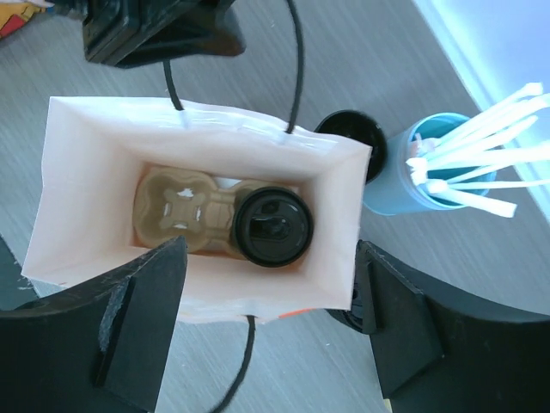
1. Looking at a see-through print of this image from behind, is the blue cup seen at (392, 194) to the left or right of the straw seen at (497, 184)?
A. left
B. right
B.
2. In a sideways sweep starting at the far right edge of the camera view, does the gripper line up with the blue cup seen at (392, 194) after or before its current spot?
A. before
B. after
A.
